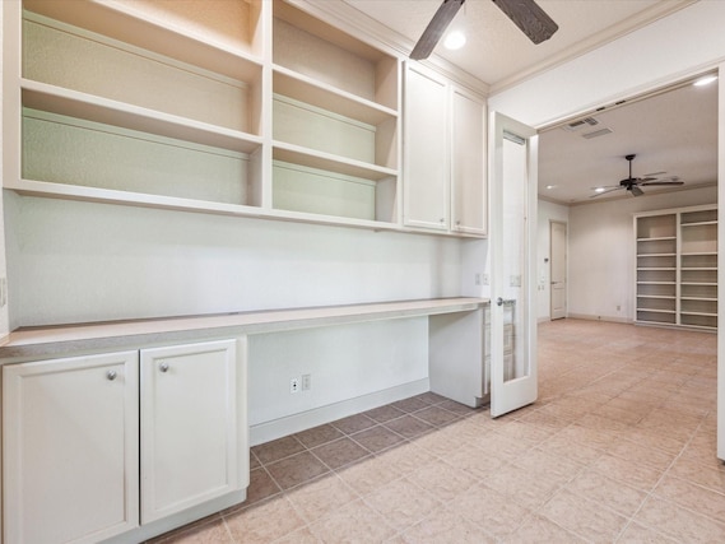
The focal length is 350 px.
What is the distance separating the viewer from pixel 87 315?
1794 mm

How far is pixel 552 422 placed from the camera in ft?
8.66

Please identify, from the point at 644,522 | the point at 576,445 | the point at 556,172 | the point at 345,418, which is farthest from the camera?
the point at 556,172

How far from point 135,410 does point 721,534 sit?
2.56 m

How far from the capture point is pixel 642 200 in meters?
7.38

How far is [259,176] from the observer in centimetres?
204

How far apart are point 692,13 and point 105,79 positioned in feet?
11.1

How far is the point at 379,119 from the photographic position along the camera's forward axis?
2632 mm

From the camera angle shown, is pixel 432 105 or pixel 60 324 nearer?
pixel 60 324

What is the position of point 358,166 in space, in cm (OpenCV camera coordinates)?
(-2, -72, 238)

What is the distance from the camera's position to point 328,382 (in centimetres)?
265

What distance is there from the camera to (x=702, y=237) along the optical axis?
6.57 m

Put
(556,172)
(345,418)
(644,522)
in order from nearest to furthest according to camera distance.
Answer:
(644,522), (345,418), (556,172)

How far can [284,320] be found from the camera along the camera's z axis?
1.88 meters

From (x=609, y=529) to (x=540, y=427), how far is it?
1.04 metres

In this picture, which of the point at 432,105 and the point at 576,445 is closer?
the point at 576,445

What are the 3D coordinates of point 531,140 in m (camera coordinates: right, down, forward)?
(1.46, -1.13, 2.98)

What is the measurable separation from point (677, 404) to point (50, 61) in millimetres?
4883

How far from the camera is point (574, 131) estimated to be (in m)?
4.26

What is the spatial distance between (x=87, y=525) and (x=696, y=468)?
3079 millimetres

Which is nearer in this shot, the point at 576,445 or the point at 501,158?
the point at 576,445

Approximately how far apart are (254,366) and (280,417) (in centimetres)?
43

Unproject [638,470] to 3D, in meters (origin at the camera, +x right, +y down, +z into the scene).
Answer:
(1.60, 1.15, 2.00)
